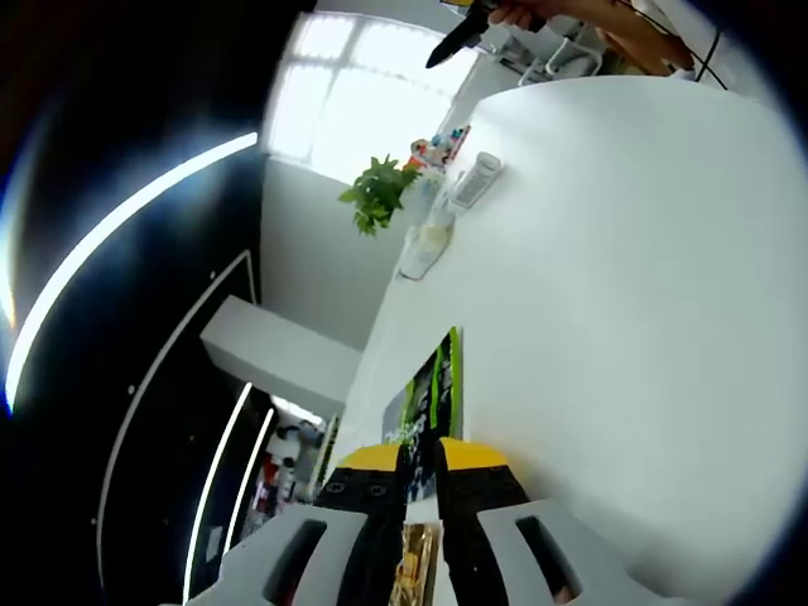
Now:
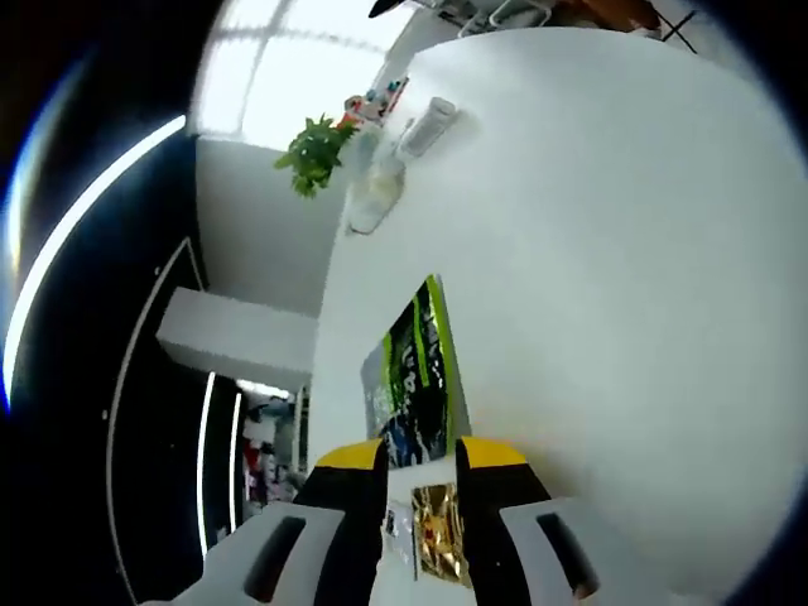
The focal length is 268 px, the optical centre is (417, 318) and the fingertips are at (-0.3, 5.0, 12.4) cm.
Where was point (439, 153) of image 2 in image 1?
[485, 207]
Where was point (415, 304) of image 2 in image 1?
[438, 353]
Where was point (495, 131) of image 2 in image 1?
[540, 188]
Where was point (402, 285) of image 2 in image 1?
[431, 334]
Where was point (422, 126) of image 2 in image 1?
[470, 180]
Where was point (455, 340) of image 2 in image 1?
[464, 388]
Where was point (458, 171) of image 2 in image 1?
[500, 227]
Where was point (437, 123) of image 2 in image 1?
[483, 178]
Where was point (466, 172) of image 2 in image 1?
[504, 227]
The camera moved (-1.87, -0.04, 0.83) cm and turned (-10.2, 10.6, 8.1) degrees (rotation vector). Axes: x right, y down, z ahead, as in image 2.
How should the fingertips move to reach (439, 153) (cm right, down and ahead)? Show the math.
In image 1: (485, 207)
Lens distortion: large, but it mostly cancels out here
Corrected for the turn = (485, 207) rotated by (10.2, -10.6, -8.1) degrees = (417, 144)
Disparity in x = 417 − 439 = -22 px
Pixels from centre = 417 − 417 = 0 px
Depth = (focal length × move right − pixels from centre × move ahead) / disparity = (268 × (-1.87) − 0 × 0.83) / (-22) = (-501.16 − 0) / (-22) = -501.16 / (-22) = 22.8 cm
Right of the camera ≈ 2.2 cm
Down from the camera ≈ -16.4 cm
From the fingertips = (right, down, depth) − fingertips = (2.2, -16.4, 22.8) − (-0.3, 5.0, 12.4) = (2.5, -21.4, 10.4) cm
Between the fingers? no
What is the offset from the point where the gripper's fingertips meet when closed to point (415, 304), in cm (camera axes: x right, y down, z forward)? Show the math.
In image 1: (438, 353)
Lens distortion: small
Corrected for the turn = (438, 353) rotated by (10.2, -10.6, -8.1) degrees = (390, 305)
Disparity in x = 390 − 415 = -25 px
Pixels from centre = 390 − 417 = -27 px
Depth = (focal length × move right − pixels from centre × move ahead) / disparity = (268 × (-1.87) − (-27) × 0.83) / (-25) = (-501.16 − (-22.41)) / (-25) = -478.75 / (-25) = 19.1 cm
Right of the camera = (x − centre x) × depth / focal length = (415 − 417) × 19.1 / 268 = -0.1 cm
Down from the camera = (y − centre y) × depth / focal length = (304 − 318) × 19.1 / 268 = -1.0 cm
From the fingertips = (right, down, depth) − fingertips = (-0.1, -1.0, 19.1) − (-0.3, 5.0, 12.4) = (0.2, -6.0, 6.7) cm
Between the fingers? no
